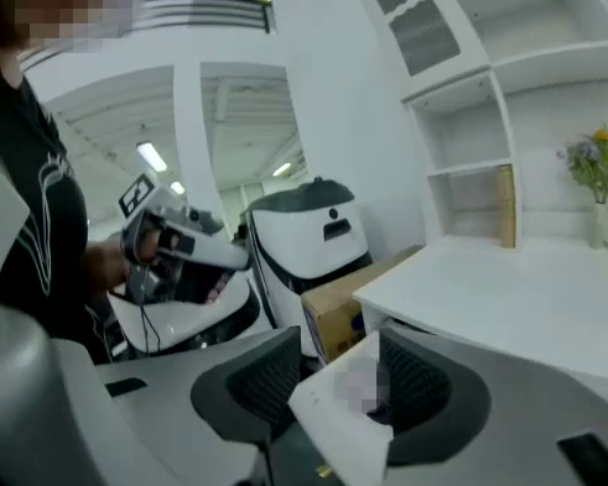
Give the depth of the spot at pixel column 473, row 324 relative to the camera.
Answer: 215 mm.
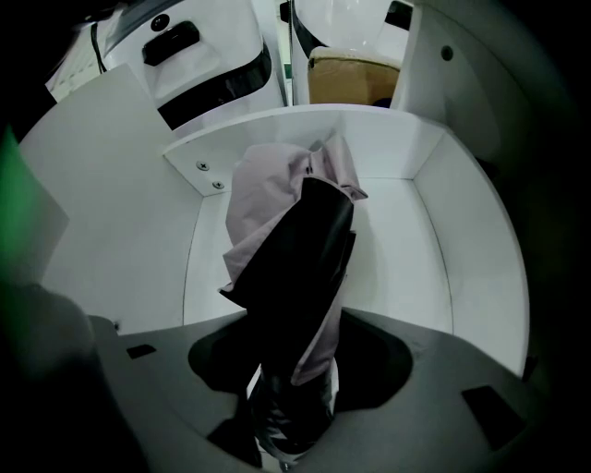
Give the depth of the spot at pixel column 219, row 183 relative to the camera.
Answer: 150 mm.
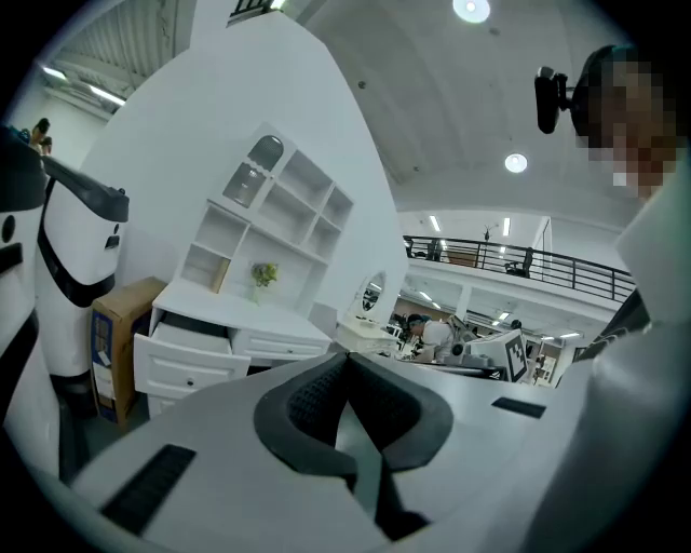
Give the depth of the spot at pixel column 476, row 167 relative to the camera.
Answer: 3709 mm.
